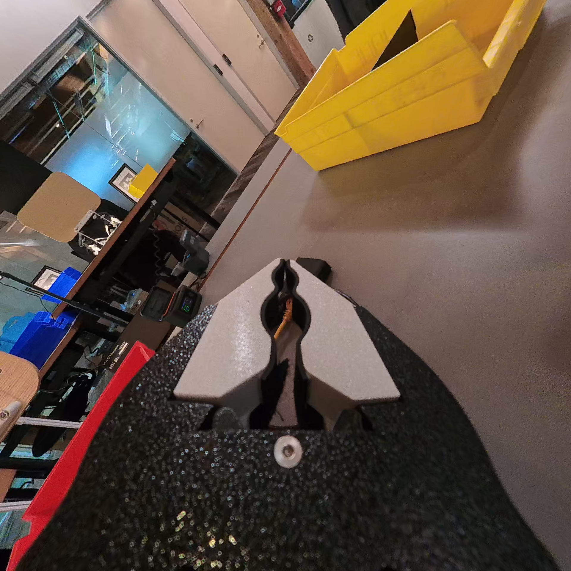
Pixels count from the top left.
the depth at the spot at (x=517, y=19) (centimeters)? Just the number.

21.9

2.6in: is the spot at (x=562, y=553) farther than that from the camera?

yes

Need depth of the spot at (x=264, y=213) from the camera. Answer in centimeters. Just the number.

54.4

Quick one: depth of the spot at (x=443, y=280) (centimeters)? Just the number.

19.4

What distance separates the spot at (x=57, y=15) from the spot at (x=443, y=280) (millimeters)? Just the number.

4712

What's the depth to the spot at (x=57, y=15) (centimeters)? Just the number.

266.3

